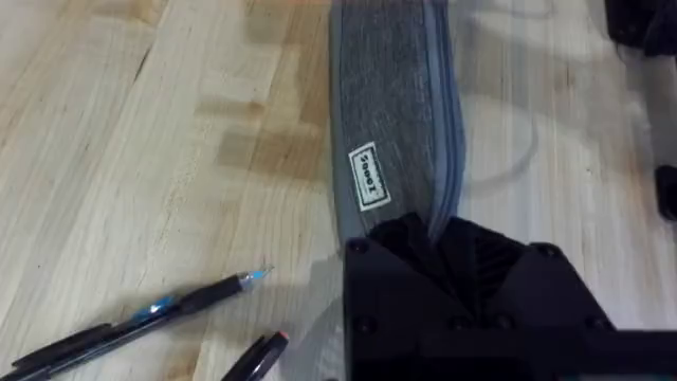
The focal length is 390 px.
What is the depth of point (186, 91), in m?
0.27
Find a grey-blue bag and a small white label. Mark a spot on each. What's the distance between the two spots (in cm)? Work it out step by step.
Grey-blue bag: pixel (391, 138), depth ≈ 20.9 cm
Small white label: pixel (365, 177), depth ≈ 22.3 cm
Gap across the image ≈ 2.4 cm
Depth gap = 22.3 - 20.9 = 1.4 cm
Total distance = sqrt(gap across the image^2 + depth gap^2) = sqrt(2.4^2 + 1.4^2) = 2.8 cm
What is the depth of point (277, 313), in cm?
23.3
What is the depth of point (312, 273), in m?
0.24
